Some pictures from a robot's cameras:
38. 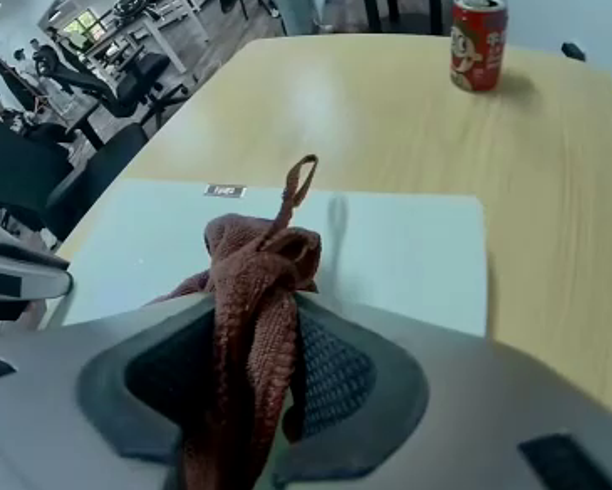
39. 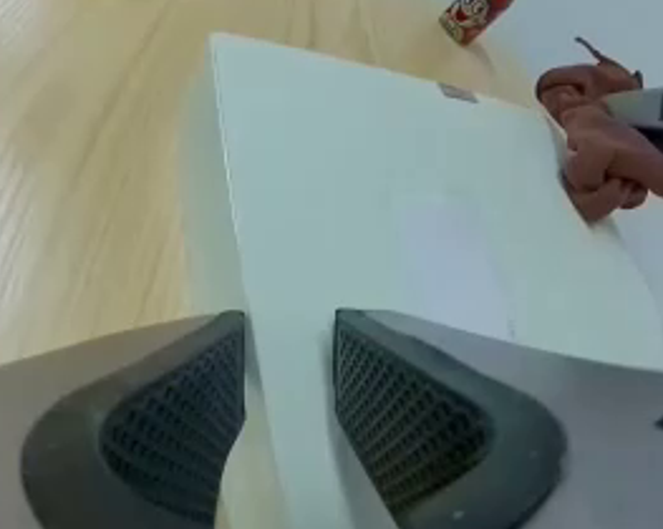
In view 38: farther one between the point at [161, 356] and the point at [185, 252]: point at [185, 252]
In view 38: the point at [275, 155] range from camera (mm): 253
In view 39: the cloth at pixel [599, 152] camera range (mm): 232
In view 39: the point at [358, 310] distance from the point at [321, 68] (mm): 108
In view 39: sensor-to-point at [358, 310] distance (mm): 122
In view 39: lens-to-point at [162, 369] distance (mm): 85
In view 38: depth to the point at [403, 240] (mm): 130
